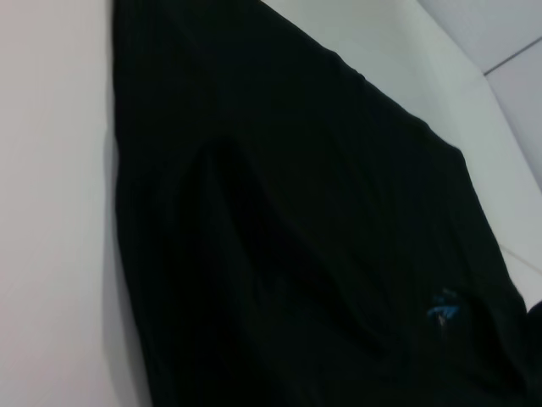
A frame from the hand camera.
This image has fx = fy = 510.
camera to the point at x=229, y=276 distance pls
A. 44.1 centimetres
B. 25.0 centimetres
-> B. 25.0 centimetres
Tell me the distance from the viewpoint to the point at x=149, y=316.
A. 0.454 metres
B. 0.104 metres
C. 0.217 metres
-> C. 0.217 metres
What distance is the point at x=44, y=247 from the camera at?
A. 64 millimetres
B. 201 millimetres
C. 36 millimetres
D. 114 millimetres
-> B. 201 millimetres
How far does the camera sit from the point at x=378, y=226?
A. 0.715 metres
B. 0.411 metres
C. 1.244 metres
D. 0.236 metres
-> B. 0.411 metres
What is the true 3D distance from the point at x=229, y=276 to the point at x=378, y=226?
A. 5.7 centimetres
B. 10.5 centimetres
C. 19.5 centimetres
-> C. 19.5 centimetres
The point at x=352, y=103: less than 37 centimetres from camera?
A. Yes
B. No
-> B. No
